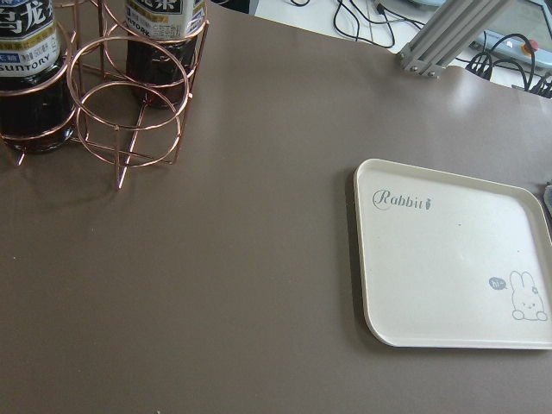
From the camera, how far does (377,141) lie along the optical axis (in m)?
0.524

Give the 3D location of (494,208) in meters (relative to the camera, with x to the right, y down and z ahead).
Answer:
(0.302, -0.002, 0.554)

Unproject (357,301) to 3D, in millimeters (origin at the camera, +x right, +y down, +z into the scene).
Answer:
(87, 98, 429)

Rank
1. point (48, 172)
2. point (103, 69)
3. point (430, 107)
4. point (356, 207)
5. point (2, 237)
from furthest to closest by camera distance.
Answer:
point (430, 107)
point (356, 207)
point (103, 69)
point (48, 172)
point (2, 237)

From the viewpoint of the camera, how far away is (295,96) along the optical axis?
504mm

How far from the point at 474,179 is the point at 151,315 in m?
0.448

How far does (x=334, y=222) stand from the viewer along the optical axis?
45.5 cm

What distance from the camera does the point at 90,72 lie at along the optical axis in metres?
0.418

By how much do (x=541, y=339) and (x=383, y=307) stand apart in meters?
0.230

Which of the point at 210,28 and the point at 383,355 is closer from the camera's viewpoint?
the point at 383,355

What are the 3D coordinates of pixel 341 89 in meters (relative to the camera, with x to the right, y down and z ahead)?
(0.086, -0.160, 0.535)

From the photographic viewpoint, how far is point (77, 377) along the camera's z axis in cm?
31.9

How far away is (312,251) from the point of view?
43.2cm

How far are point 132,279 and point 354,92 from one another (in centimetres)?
37.0

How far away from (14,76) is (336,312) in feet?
1.132

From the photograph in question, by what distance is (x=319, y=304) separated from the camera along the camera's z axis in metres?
0.413

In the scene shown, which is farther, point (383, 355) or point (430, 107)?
point (430, 107)

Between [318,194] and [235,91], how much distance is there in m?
0.156

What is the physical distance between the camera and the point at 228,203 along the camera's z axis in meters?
0.419

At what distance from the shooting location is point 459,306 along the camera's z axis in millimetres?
472

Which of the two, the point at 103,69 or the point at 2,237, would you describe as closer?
the point at 2,237

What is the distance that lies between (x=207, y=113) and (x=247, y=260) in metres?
0.172

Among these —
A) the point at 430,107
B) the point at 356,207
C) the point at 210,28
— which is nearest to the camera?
the point at 356,207
